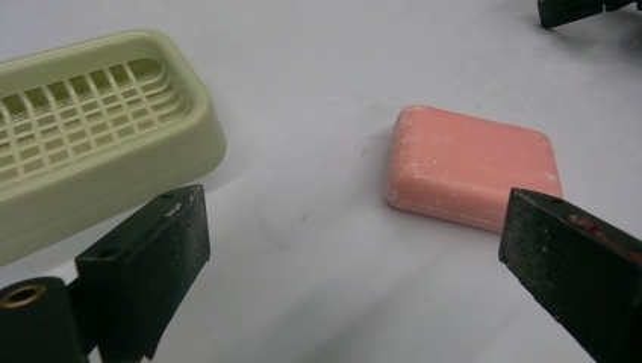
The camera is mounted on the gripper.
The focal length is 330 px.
The pink soap bar @ 462,156 — how long is it? Answer in cm. 7.5
For the log: distance between the pink soap bar @ 462,156 and the pale green soap dish @ 112,136? Answer in cm. 16.4
